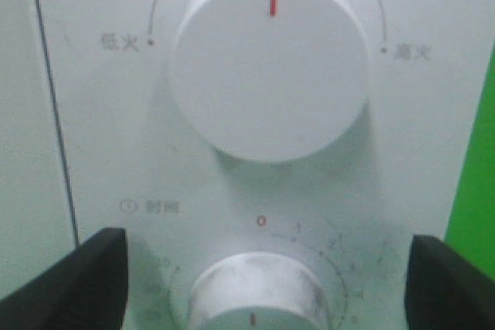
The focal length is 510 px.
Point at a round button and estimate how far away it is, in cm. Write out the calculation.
Pixel: (269, 57)
Edges: (171, 49), (367, 66)
Size in the image = √((367 − 171)² + (66 − 49)²) = 197 px
True size ≈ 3.5 cm
Distance from the camera = focal length × true size / size in the image = 510 × 3.5 / 197 = 9.1 cm
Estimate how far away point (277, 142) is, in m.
0.098
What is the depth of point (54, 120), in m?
0.111
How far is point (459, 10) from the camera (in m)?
0.104
